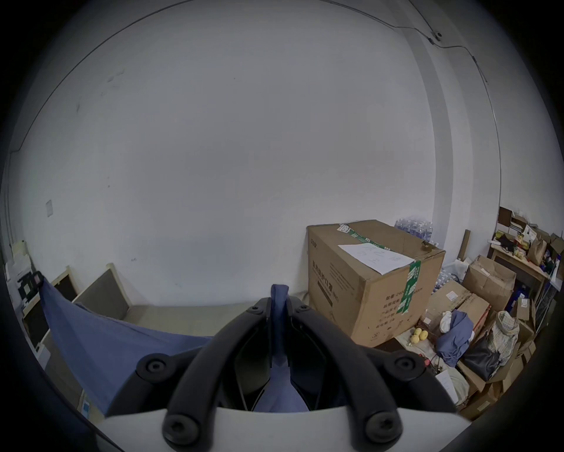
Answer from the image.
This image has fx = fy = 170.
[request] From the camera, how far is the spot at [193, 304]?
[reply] 103.1 centimetres.
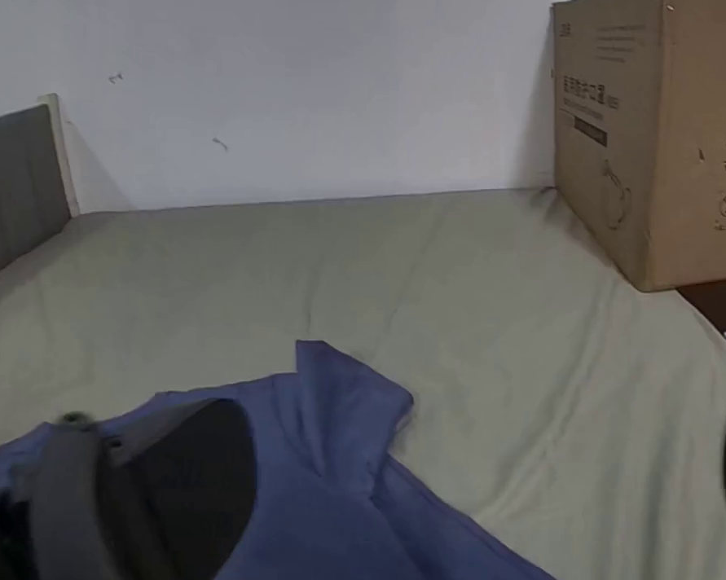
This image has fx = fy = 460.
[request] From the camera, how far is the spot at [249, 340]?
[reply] 69.6 centimetres.
